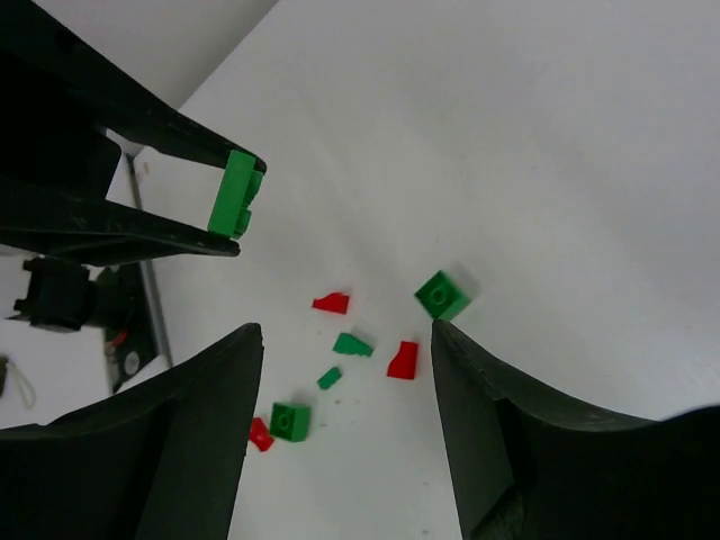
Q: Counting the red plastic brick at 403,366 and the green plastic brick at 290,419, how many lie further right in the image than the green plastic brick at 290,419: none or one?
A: one
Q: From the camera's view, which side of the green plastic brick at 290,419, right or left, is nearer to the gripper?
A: right
